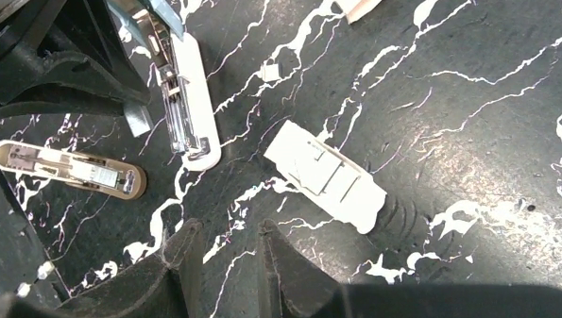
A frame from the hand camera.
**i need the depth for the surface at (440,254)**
The surface at (440,254) sits about 0.233 m away.

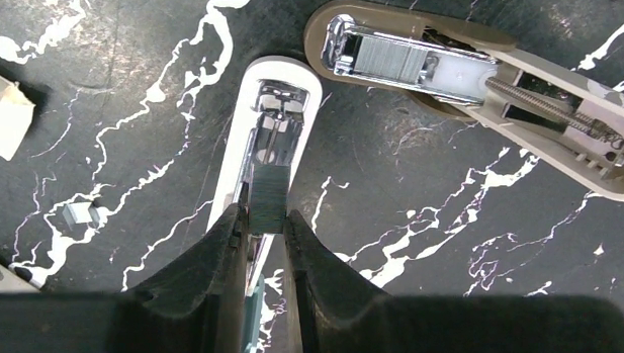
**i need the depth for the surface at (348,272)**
The surface at (348,272) sits about 0.090 m away.

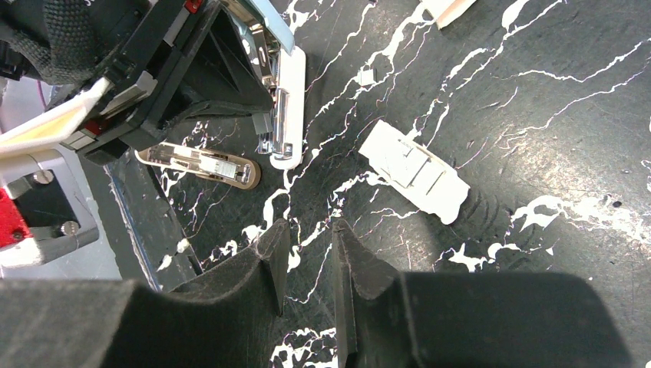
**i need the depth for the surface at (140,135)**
The surface at (140,135) sits about 0.149 m away.

